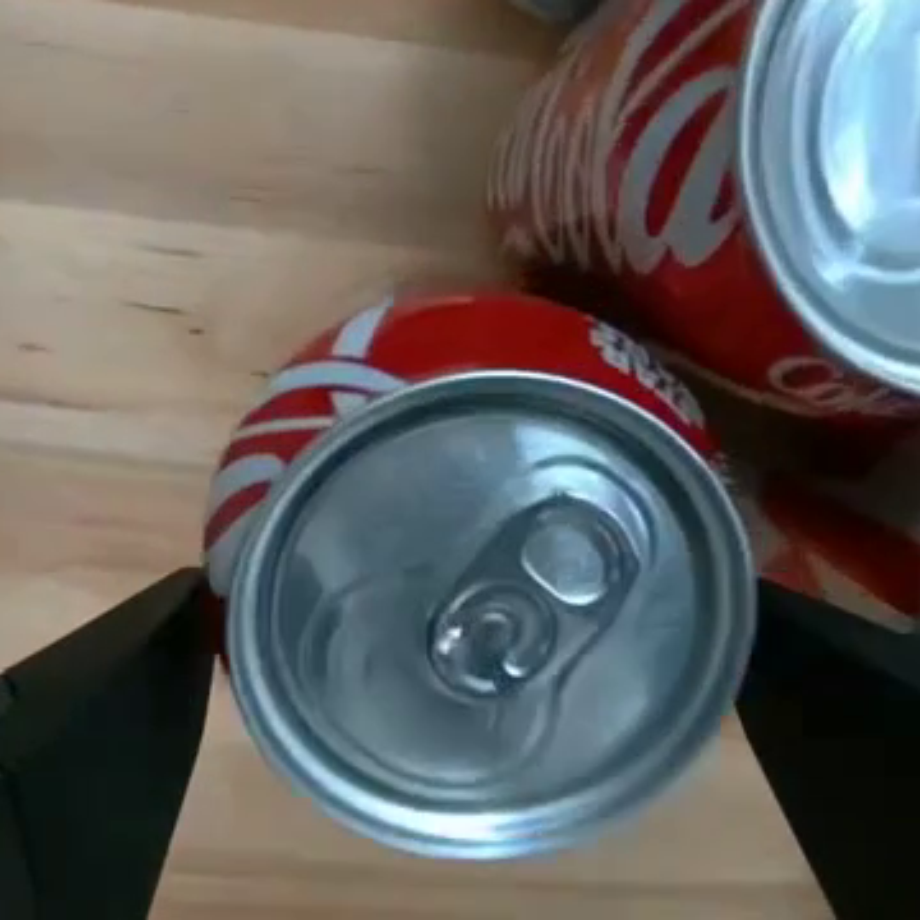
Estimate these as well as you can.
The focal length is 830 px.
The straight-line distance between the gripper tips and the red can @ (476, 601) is 2.4 cm.
